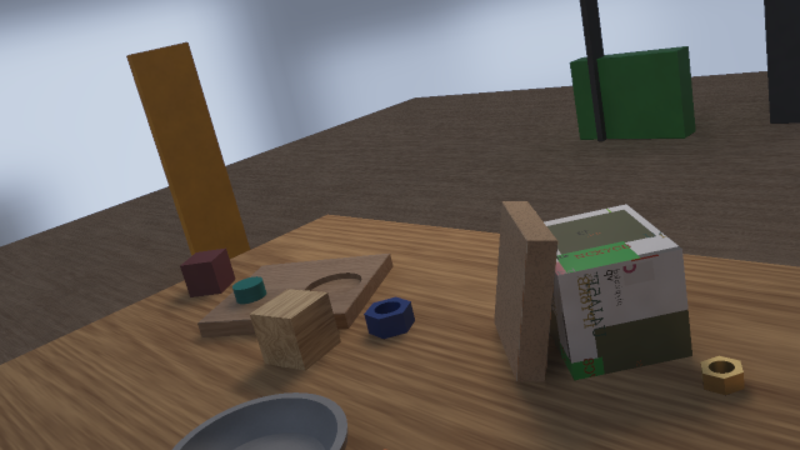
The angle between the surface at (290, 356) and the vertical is 0°.
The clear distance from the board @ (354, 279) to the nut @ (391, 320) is 1.7 centimetres.
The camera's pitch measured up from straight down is 72°.
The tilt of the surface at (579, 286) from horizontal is 90°.
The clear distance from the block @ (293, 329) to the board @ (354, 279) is 0.6 centimetres.
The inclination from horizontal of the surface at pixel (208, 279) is 90°.
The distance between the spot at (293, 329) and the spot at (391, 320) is 5.9 centimetres.
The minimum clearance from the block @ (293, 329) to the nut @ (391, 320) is 1.8 centimetres.
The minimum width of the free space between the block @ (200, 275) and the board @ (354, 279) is 2.8 centimetres.
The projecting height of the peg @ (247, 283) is 1.1 centimetres.
